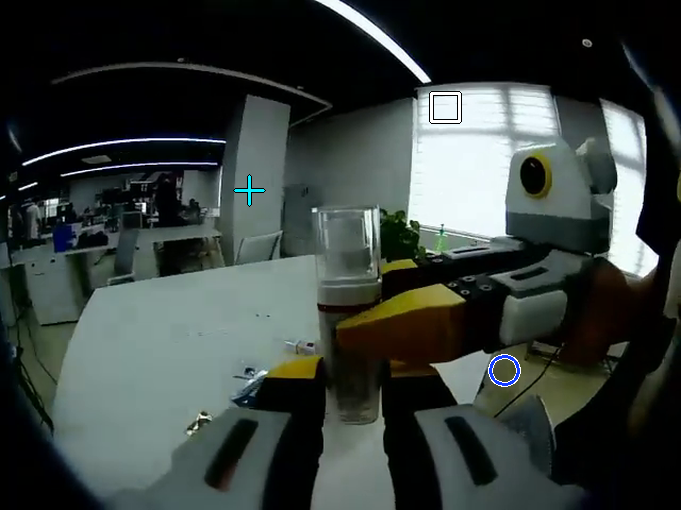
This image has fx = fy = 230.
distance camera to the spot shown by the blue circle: 1.33 meters
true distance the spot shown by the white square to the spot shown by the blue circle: 2.78 meters
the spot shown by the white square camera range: 2.03 meters
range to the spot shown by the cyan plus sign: 2.68 meters
